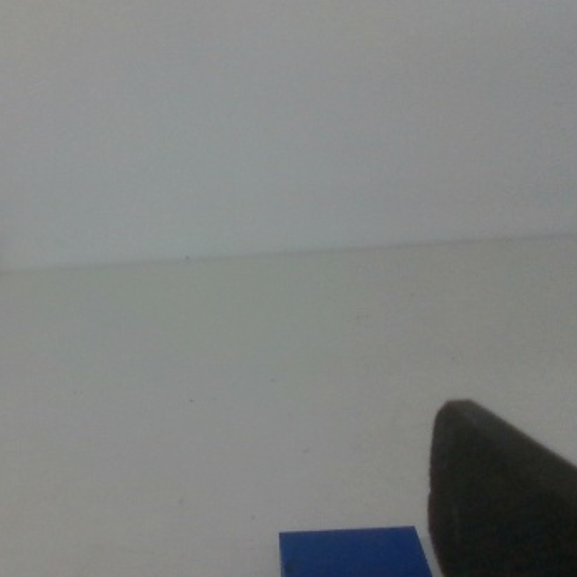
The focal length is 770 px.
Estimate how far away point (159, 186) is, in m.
0.620
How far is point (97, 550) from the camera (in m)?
0.356
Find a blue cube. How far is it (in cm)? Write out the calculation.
Position in the image: (358, 550)
Endpoints: (279, 551), (422, 551)
Apparent span = 422 − 279 = 143 px
Real span ≈ 4.9 cm
Depth = focal length × real span ÷ apparent span = 770 × 4.9 ÷ 143 = 26.4 cm
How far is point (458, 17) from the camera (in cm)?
55.5
